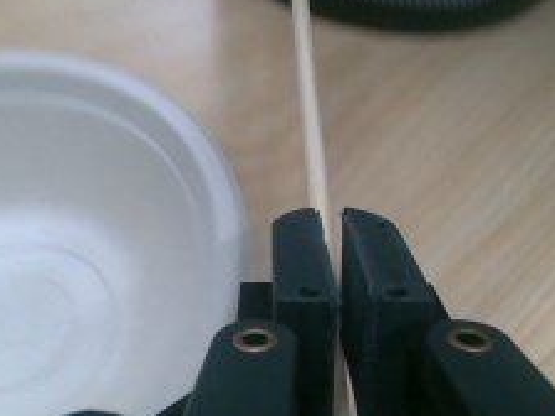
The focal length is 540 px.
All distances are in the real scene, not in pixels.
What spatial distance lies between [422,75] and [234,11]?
88mm

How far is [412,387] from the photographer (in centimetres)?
7.7

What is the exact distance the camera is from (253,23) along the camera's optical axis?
0.24 m

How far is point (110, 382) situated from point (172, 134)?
0.07 metres

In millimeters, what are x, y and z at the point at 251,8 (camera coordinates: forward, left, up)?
(245, 12, 90)

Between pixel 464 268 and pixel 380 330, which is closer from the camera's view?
pixel 380 330

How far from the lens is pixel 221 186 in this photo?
128 millimetres

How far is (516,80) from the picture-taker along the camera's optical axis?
22.5cm

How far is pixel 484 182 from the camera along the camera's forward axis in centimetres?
19.3

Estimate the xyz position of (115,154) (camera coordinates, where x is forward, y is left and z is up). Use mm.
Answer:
(153, 46, 15)

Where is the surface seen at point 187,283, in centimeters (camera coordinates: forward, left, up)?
(13.8, 2.3, -2.0)

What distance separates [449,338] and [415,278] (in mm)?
12

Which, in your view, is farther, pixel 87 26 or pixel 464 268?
pixel 87 26

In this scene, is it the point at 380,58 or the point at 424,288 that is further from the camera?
the point at 380,58

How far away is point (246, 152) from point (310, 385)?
127 millimetres

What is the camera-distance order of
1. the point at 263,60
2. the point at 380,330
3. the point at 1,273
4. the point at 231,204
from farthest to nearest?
the point at 263,60 > the point at 1,273 > the point at 231,204 > the point at 380,330

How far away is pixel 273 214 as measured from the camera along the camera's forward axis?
0.18m

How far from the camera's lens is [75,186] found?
0.535 ft

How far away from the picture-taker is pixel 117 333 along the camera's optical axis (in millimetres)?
152

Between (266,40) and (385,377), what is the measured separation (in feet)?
0.60

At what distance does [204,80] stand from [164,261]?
93 mm

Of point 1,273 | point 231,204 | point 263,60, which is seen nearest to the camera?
point 231,204

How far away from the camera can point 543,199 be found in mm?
189
